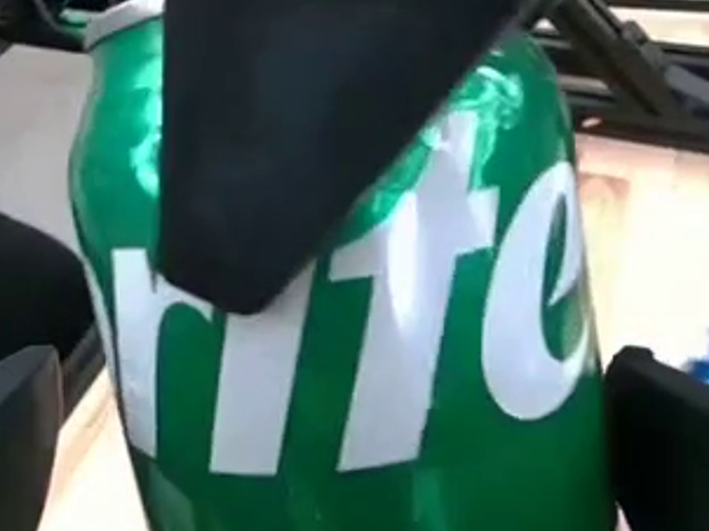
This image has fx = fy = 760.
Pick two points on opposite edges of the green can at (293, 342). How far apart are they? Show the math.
Physical size ~ 5.4 cm
Edge pixels: (112, 361), (590, 311)
Apparent size = sqrt((590 - 112)**2 + (361 - 311)**2) = 481 px
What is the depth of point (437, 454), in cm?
7.7
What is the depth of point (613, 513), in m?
0.093
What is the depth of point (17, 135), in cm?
177.2
